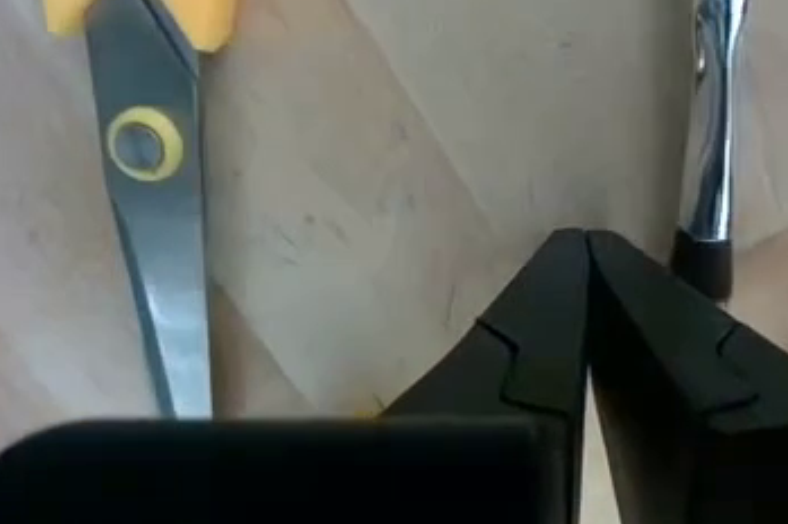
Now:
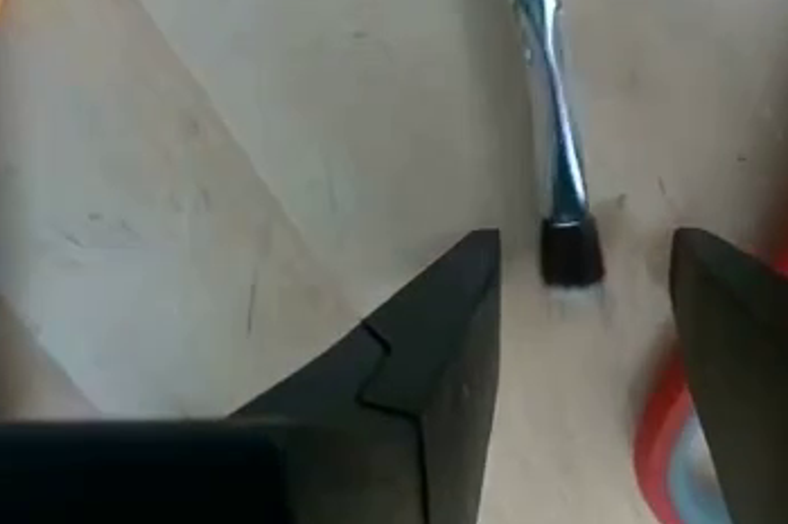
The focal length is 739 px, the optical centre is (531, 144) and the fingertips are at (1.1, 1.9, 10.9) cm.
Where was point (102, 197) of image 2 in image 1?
[314, 199]
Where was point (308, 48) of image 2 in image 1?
[512, 59]
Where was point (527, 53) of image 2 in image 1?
[701, 64]
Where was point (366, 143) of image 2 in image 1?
[563, 151]
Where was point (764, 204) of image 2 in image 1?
out of view
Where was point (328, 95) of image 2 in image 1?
[529, 104]
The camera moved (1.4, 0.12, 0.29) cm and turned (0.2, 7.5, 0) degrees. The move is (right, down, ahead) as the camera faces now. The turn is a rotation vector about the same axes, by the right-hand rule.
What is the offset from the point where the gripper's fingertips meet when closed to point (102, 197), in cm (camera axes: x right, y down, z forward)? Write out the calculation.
Same point in image 1: (314, 199)
Lens distortion: small
Without the rotation = (314, 199) rotated by (-0.2, -7.5, 0) degrees = (204, 204)
Disparity in x = 204 − 102 = 102 px
Pixels from centre = 204 − 531 = -327 px
Depth = (focal length × move right − pixels from centre × move ahead) ÷ disparity = (739 × 1.4 − (-327) × 0.29) ÷ 102 = (1034.6 − (-94.83)) ÷ 102 = 1129.43 ÷ 102 = 11.1 cm
Right of the camera = (x − centre x) × depth ÷ focal length = (102 − 531) × 11.1 ÷ 739 = -6.4 cm
Down from the camera = (y − centre y) × depth ÷ focal length = (197 − 144) × 11.1 ÷ 739 = 0.8 cm
From the fingertips = (right, down, depth) − fingertips = (-6.4, 0.8, 11.1) − (1.1, 1.9, 10.9) = (-7.5, -1.1, 0.2) cm
If I closed now, would that point be between the fingertips? no
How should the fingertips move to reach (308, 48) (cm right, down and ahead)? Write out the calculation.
Same point in image 1: (512, 59)
Lens distortion: small
Without the rotation = (512, 59) rotated by (-0.2, -7.5, 0) degrees = (414, 61)
Disparity in x = 414 − 308 = 106 px
Pixels from centre = 414 − 531 = -117 px
Depth = (focal length × move right − pixels from centre × move ahead) ÷ disparity = (739 × 1.4 − (-117) × 0.29) ÷ 106 = (1034.6 − (-33.93)) ÷ 106 = 1068.53 ÷ 106 = 10.1 cm
Right of the camera = (x − centre x) × depth ÷ focal length = (308 − 531) × 10.1 ÷ 739 = -3.0 cm
Down from the camera = (y − centre y) × depth ÷ focal length = (48 − 144) × 10.1 ÷ 739 = -1.3 cm
From the fingertips = (right, down, depth) − fingertips = (-3.0, -1.3, 10.1) − (1.1, 1.9, 10.9) = (-4.1, -3.2, -0.8) cm
If I closed now, would that point be between the fingertips? no
